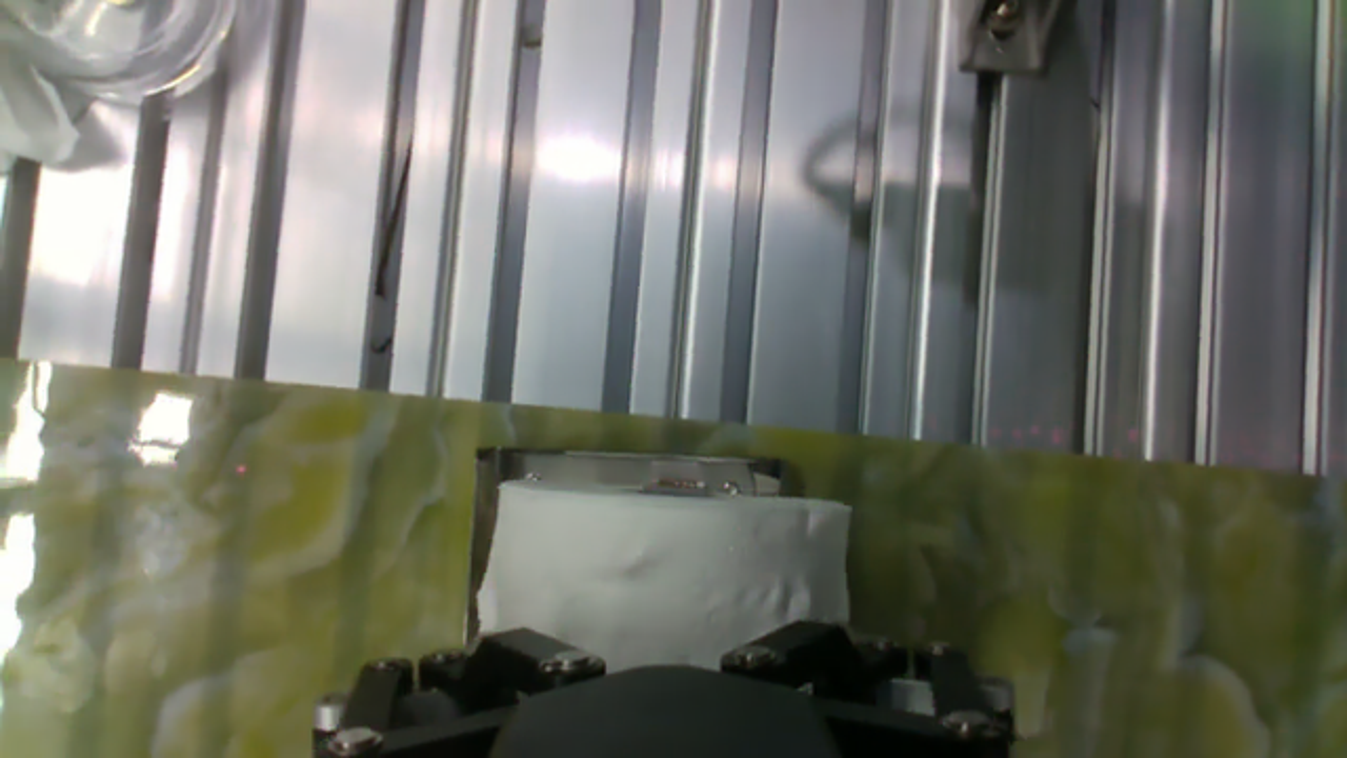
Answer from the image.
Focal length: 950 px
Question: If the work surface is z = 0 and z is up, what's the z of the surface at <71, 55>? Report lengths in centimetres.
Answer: 2.0

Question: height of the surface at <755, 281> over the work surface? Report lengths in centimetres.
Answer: 0.0

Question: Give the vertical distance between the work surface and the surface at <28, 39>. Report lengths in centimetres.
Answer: 2.6

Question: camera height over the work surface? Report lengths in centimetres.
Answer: 31.6

